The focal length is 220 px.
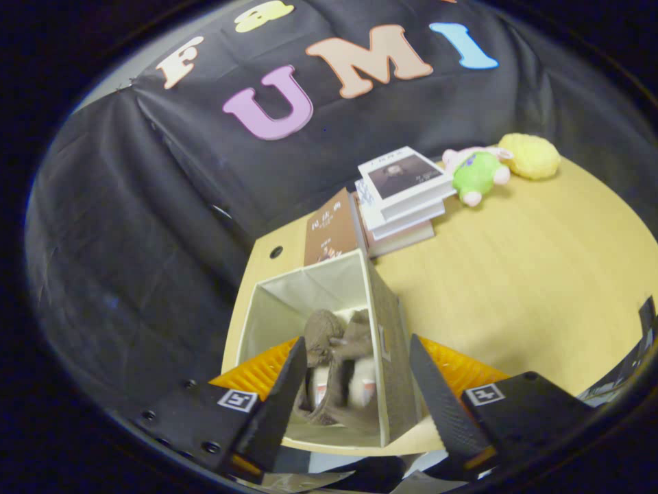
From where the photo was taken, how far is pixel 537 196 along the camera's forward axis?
33.9cm

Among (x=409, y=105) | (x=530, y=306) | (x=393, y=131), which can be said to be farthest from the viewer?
(x=393, y=131)

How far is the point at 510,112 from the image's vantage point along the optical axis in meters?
0.469

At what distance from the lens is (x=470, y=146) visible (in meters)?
0.651

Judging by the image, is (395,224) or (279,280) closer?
(279,280)

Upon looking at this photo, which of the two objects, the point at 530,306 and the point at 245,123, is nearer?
the point at 530,306

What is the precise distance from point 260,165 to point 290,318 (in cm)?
70.0

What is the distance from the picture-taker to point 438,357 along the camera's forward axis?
3.79 inches

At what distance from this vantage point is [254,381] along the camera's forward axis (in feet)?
0.277

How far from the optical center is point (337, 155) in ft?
2.560

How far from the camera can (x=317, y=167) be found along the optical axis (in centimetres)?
81.8

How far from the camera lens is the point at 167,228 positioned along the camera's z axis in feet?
2.270

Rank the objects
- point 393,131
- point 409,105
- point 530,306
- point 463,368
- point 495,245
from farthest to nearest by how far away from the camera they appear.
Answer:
point 393,131
point 409,105
point 495,245
point 530,306
point 463,368

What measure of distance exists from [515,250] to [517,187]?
0.744 feet

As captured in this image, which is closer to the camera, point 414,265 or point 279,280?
point 279,280

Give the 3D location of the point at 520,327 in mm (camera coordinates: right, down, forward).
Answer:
(283, 139, 225)

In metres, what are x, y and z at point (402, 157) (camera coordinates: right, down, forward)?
(0.192, -0.283, 0.546)

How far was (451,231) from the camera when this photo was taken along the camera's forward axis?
42.1 centimetres

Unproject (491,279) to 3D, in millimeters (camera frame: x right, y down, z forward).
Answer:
(274, 62, 306)

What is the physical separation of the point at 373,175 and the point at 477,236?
1.009 ft

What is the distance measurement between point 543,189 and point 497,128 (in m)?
0.430

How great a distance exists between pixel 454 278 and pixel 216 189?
0.942 metres

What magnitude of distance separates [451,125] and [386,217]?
0.577 meters
